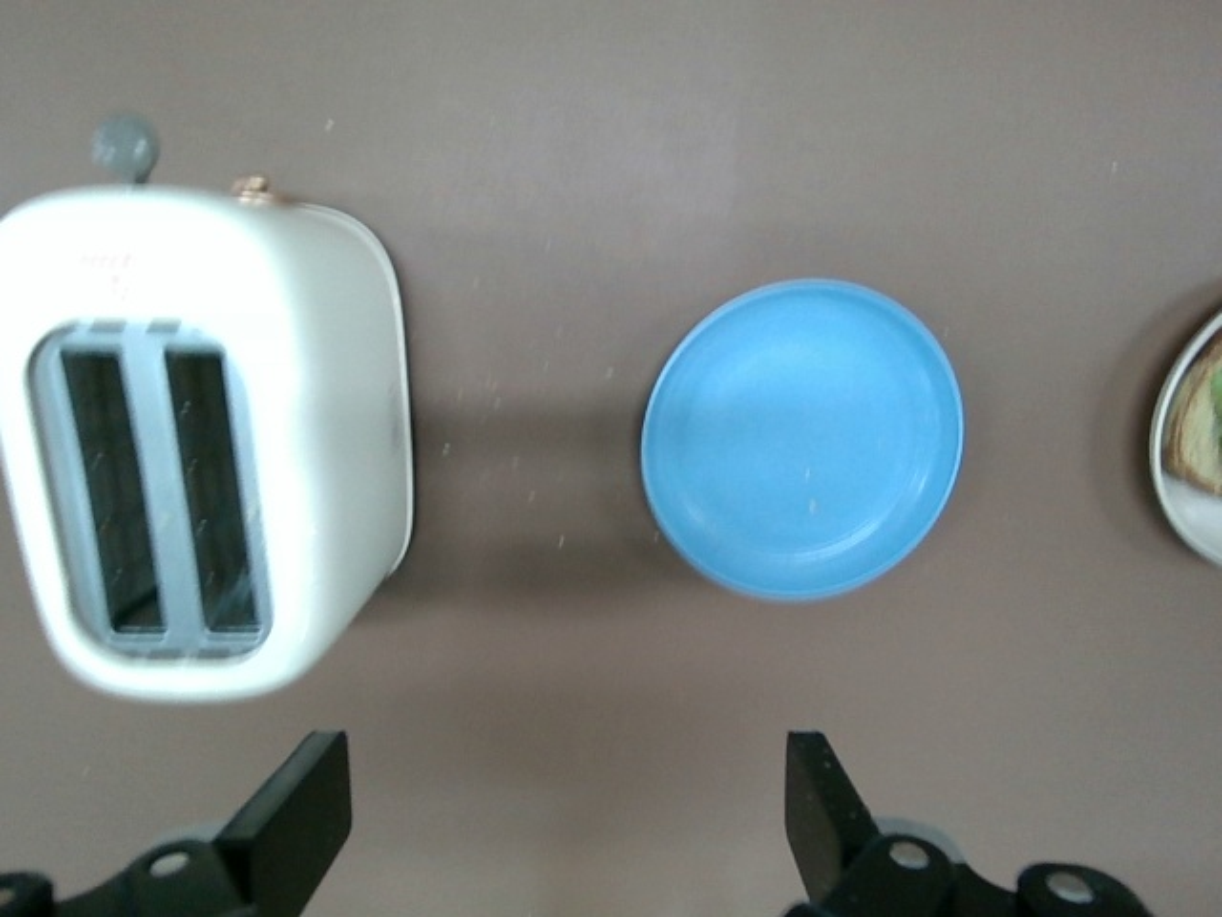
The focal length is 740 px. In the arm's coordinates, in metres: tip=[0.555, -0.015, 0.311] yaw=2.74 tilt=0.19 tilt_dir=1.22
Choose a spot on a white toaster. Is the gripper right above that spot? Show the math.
White toaster: pixel (205, 434)
Spot straight below the gripper: (595, 425)
Gap right in the image ≈ -0.172 m
Gap up in the image ≈ 0.030 m
Image right, in the arm's axes = (cos(yaw), sin(yaw)) = (cos(2.74), sin(2.74)) = (-0.920, 0.391)
Image up, in the arm's axes = (-sin(yaw), cos(yaw)) = (-0.391, -0.920)
Move = gap right × image right + gap up × image up = -0.172 × (-0.920, 0.391) + 0.030 × (-0.391, -0.920) = (0.147, -0.095) m
Target = tip + move = (0.555, -0.015) + (0.147, -0.095) = (0.702, -0.110) m
Distance to move = √(0.147² + (-0.095)²) = 0.175 m
Lined up (within 0.02 m)? 0.175 ≥ 0.02, so no
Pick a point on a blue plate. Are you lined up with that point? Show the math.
Blue plate: pixel (804, 438)
Spot straight below the gripper: (595, 425)
Gap right in the image ≈ 0.133 m
Gap up in the image ≈ -0.011 m
Image right, in the arm's axes = (cos(yaw), sin(yaw)) = (cos(2.74), sin(2.74)) = (-0.920, 0.391)
Image up, in the arm's axes = (-sin(yaw), cos(yaw)) = (-0.391, -0.920)
Move = gap right × image right + gap up × image up = 0.133 × (-0.920, 0.391) + (-0.011) × (-0.391, -0.920) = (-0.118, 0.062) m
Target = tip + move = (0.555, -0.015) + (-0.118, 0.062) = (0.437, 0.047) m
Distance to move = √((-0.118)² + 0.062²) = 0.133 m
Lined up (within 0.02 m)? 0.133 ≥ 0.02, so no
